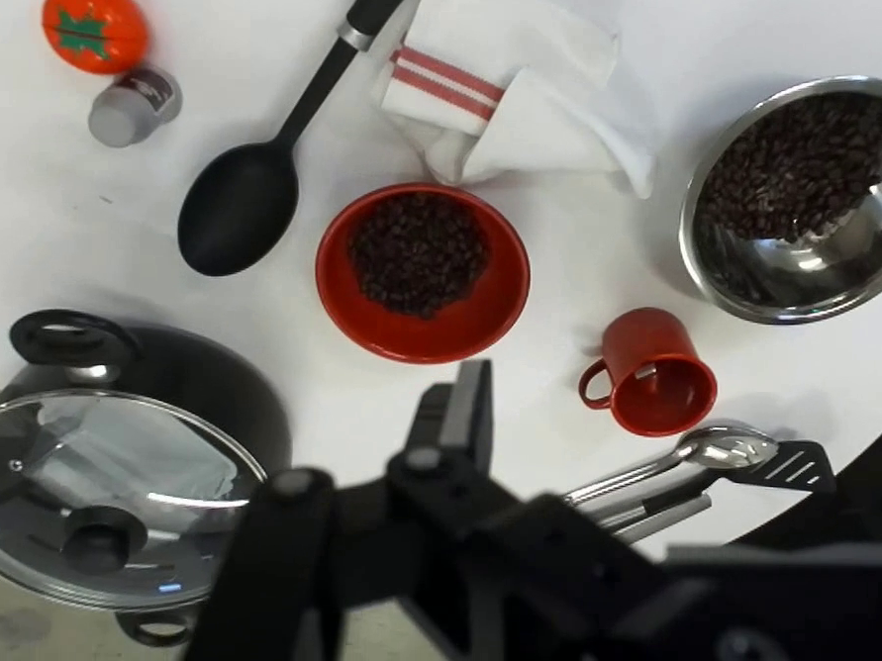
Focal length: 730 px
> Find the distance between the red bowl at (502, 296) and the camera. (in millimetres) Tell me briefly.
604 mm or so.
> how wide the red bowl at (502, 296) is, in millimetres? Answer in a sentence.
My estimate is 163 mm.
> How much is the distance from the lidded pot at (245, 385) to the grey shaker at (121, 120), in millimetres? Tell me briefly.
245 mm or so.
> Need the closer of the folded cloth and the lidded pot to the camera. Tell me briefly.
Looks like the folded cloth.
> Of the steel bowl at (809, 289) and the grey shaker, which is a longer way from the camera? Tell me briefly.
Farther: the steel bowl
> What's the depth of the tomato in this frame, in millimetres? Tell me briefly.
Estimated at 474 mm.
